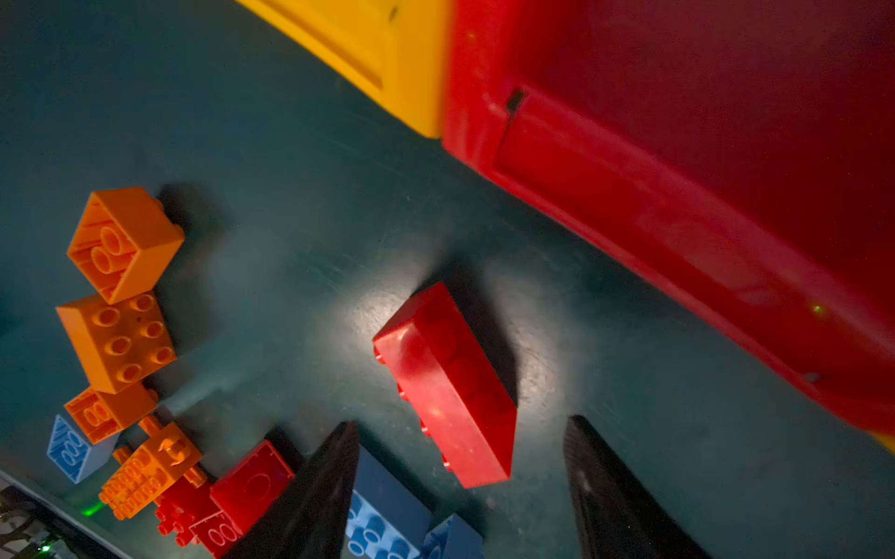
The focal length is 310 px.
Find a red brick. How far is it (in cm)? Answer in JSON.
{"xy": [445, 382], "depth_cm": 10.4}
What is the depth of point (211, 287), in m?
0.17
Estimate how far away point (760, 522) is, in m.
0.12
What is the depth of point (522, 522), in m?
0.16
